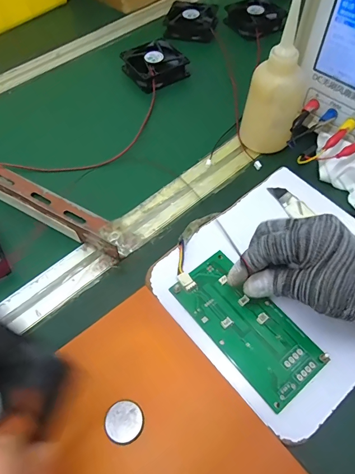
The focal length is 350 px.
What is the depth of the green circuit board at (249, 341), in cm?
30.8
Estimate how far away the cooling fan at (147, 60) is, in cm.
53.7
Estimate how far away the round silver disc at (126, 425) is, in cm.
26.7
